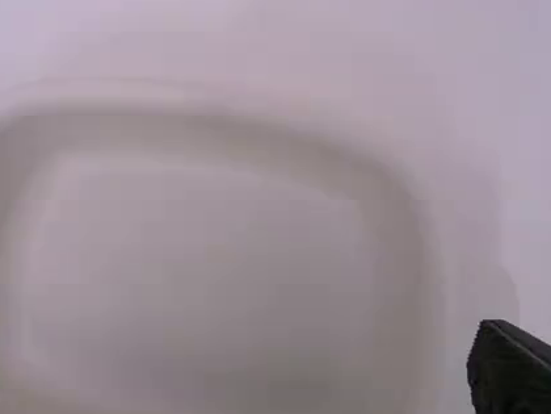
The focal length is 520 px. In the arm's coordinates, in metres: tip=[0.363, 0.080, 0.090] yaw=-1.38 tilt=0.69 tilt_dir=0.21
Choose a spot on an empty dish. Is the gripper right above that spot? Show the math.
Empty dish: at (198, 263)
Where the gripper would land: (236, 316)
Error right in the image ≈ -0.016 m
Error up in the image ≈ 0.021 m
Image right, in the arm's axes = (cos(yaw), sin(yaw)) = (cos(-1.38), sin(-1.38)) = (0.190, -0.982)
Image up, in the arm's axes = (-sin(yaw), cos(yaw)) = (0.982, 0.190)
Move = error right × image right + error up × image up = -0.016 × (0.190, -0.982) + 0.021 × (0.982, 0.190) = (0.018, 0.020) m
Target = tip + move = (0.363, 0.080) + (0.018, 0.020) = (0.381, 0.100) m
Length of the move = √(0.018² + 0.020²) = 0.027 m
Lined up (within 0.02 m)? 0.027 ≥ 0.02, so no
